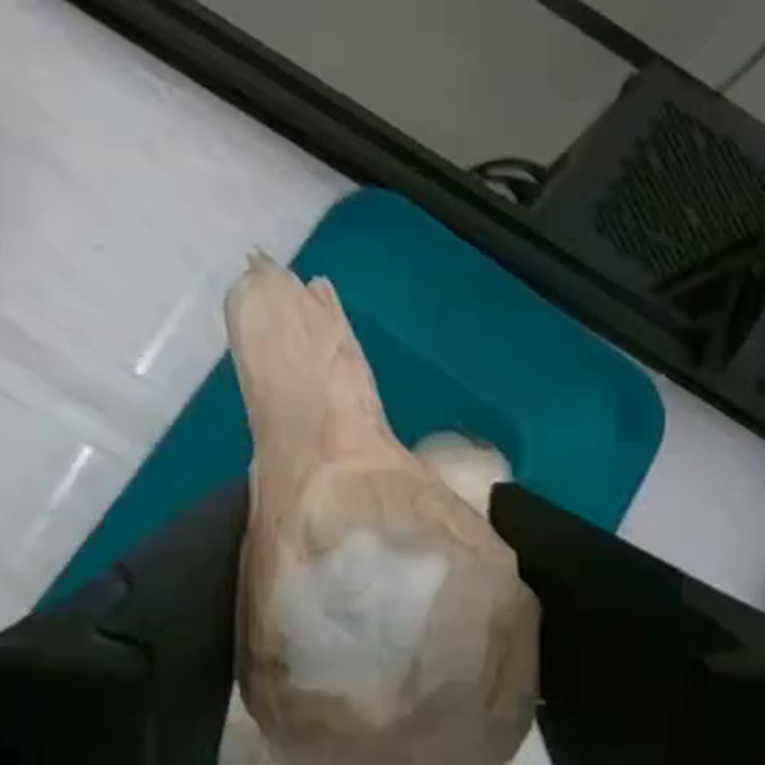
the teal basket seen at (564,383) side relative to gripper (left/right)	right
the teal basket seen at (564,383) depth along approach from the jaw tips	13.6 centimeters
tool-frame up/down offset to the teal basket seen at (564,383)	down by 3.0 centimeters
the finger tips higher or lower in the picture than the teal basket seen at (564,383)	lower
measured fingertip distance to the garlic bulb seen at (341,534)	2.8 centimeters
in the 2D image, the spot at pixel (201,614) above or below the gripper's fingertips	below
